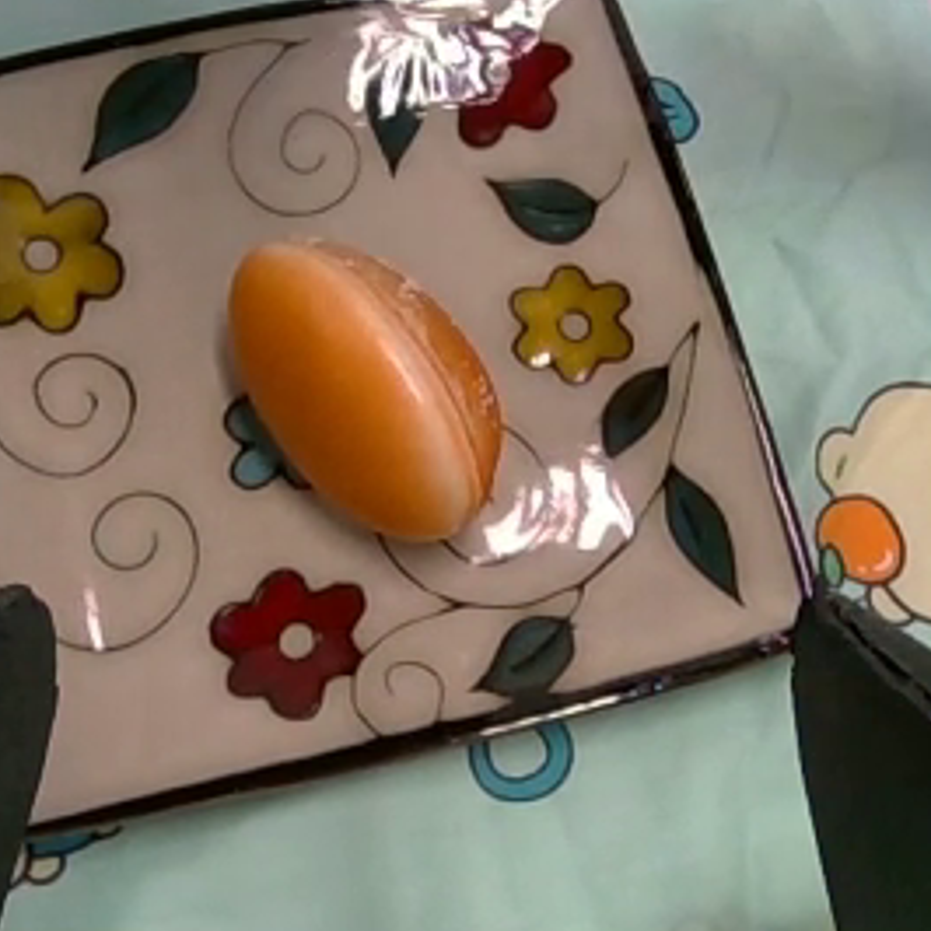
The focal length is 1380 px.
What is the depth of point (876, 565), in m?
0.363
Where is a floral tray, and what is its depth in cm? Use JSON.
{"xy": [474, 134], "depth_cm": 38.9}
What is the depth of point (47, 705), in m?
0.148
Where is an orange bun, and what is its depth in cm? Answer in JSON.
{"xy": [365, 383], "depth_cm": 31.3}
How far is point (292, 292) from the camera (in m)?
0.323
